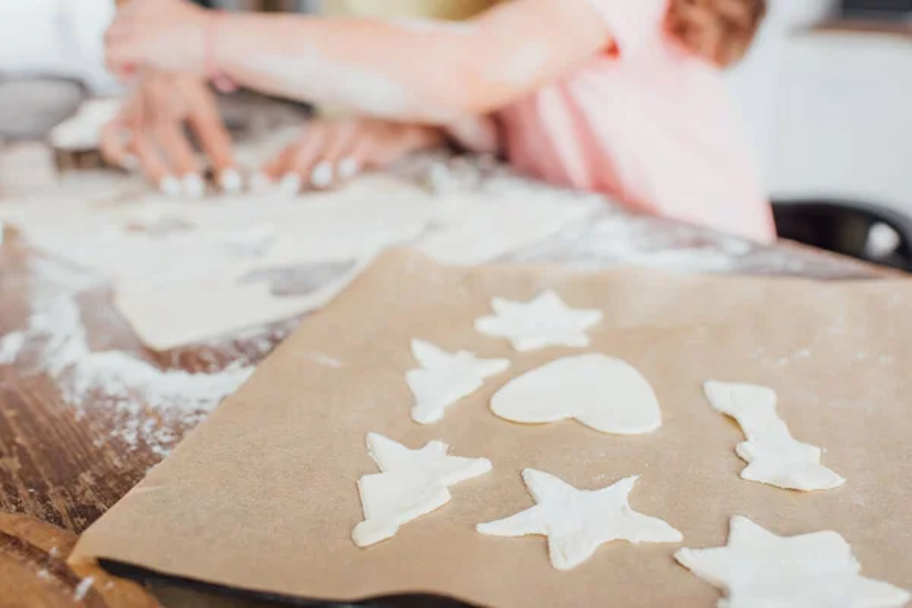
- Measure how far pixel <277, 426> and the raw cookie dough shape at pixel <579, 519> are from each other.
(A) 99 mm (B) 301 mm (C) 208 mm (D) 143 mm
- (D)
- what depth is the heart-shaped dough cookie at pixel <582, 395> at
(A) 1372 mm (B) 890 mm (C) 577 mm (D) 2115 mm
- (C)
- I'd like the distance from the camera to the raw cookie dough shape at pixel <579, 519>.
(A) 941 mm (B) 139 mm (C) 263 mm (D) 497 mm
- (D)
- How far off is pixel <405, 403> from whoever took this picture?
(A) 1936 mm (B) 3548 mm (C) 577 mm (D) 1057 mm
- (C)
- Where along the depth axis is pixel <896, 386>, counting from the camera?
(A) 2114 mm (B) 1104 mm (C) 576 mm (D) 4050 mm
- (C)
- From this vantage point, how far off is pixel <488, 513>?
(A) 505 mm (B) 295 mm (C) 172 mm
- (A)
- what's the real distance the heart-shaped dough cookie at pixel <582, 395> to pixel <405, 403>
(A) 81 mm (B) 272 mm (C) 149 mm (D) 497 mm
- (A)
